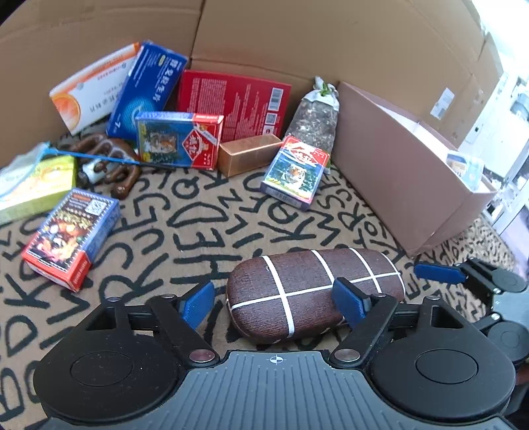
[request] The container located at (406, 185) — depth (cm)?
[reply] The container located at (406, 185) has a depth from the camera of 27 cm.
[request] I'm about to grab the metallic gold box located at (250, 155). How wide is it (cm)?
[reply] Edge to edge, the metallic gold box located at (250, 155) spans 4 cm.
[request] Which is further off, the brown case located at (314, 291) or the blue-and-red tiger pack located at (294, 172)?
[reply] As for the brown case located at (314, 291) and the blue-and-red tiger pack located at (294, 172), the farther away is the blue-and-red tiger pack.
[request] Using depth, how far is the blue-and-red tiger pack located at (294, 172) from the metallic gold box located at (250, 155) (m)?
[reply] The distance separating the blue-and-red tiger pack located at (294, 172) and the metallic gold box located at (250, 155) is roughly 0.05 m.
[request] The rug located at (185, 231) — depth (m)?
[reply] The range from the camera to the rug located at (185, 231) is 0.20 m.
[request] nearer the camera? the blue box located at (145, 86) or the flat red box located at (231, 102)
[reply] Depth-wise, of the blue box located at (145, 86) and the flat red box located at (231, 102), the nearer is the blue box.
